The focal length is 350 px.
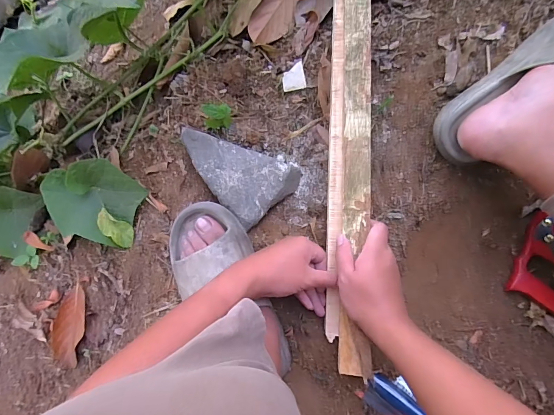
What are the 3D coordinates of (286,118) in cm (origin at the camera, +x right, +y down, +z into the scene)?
(1.5, -14.2, 55.6)

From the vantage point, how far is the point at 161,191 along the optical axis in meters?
0.58

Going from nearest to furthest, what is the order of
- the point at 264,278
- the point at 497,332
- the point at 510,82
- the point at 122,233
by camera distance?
the point at 264,278 → the point at 510,82 → the point at 497,332 → the point at 122,233

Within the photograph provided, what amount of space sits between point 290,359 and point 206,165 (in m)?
0.32

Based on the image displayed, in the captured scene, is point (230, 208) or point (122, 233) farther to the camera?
point (122, 233)

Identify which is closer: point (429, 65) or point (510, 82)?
point (510, 82)

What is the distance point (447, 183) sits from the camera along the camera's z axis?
508mm

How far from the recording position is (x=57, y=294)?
2.098 ft

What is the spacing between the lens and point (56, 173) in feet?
1.87

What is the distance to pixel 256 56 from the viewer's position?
0.59m

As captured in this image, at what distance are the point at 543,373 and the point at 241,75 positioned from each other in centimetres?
65.2

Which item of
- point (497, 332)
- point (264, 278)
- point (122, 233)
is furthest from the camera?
point (122, 233)

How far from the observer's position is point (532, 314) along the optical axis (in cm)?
49.1

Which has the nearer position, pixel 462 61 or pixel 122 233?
pixel 462 61

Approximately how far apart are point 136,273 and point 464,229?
1.755 feet

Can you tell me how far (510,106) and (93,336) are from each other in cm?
70.7

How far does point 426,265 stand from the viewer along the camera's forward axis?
52.1cm

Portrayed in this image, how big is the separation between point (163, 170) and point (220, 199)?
0.13 meters

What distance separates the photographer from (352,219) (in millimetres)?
468

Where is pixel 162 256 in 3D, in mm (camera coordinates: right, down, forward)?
(-187, 80, 576)

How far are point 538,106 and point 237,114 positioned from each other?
422 mm

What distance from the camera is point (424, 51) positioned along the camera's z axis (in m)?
0.53

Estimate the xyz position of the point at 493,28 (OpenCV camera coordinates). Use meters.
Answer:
(0.328, -0.271, 0.513)
